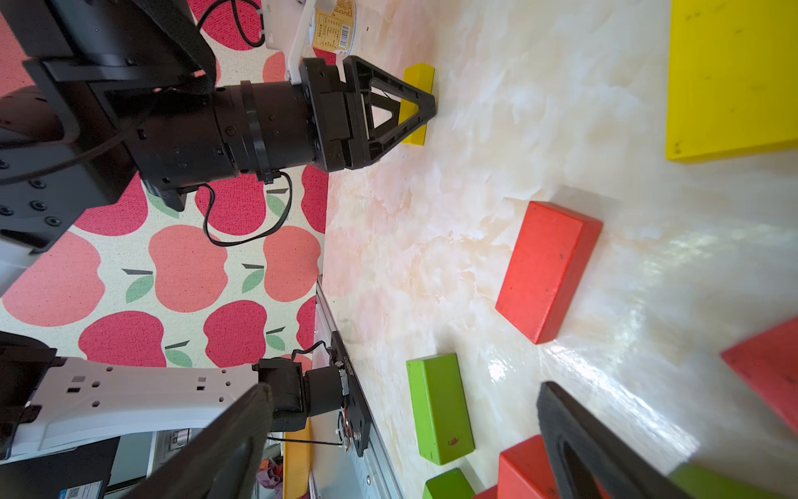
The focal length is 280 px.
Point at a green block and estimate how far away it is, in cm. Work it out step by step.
Location: (444, 435)
Edge pixels: (413, 415), (465, 404)
Apparent span = sqrt((465 - 413)^2 + (415 - 404)^2) = 53 px
Real span ≈ 3.8 cm
Distance = focal length * real span / apparent span = 280 * 3.8 / 53 = 20.1 cm
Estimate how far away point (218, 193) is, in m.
0.575
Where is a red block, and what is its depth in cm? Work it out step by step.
Location: (558, 236)
Edge pixels: (522, 333), (568, 209)
Apparent span = sqrt((568 - 522)^2 + (333 - 209)^2) = 132 px
Real span ≈ 6.0 cm
Distance = focal length * real span / apparent span = 280 * 6.0 / 132 = 12.7 cm
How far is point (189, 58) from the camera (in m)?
0.145
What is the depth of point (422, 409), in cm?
19.9
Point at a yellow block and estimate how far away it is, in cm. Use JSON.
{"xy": [716, 32], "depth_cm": 8.2}
